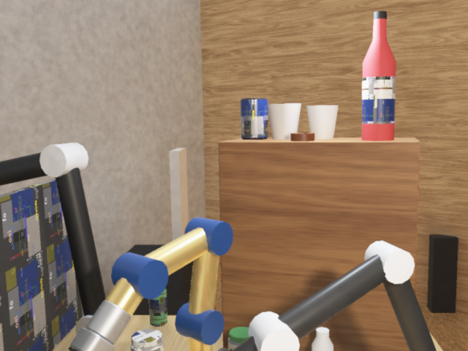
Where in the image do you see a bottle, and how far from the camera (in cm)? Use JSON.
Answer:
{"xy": [379, 85], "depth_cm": 115.5}

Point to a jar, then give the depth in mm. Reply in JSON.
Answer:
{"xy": [147, 341], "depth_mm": 1091}

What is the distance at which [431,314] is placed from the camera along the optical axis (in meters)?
3.513

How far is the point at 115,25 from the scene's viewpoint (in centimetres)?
367.4

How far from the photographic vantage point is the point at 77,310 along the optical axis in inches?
60.20

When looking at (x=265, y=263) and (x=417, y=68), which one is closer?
(x=265, y=263)

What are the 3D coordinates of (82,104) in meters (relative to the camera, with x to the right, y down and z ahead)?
(-1.056, -0.499, 3.471)

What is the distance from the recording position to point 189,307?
106.1 centimetres

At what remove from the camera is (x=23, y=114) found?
309.8cm

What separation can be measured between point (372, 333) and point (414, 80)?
9.010 ft

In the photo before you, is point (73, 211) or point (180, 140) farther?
point (180, 140)

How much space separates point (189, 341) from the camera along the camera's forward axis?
1.059 meters

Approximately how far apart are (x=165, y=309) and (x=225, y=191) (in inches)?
19.05

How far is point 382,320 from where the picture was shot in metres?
1.175

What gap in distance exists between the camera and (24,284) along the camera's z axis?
3.961 feet

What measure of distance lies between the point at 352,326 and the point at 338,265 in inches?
6.07

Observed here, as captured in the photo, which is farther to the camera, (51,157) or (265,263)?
(265,263)

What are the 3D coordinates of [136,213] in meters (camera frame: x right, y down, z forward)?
(-0.780, 0.307, 3.964)

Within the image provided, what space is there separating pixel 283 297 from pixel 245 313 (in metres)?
0.112
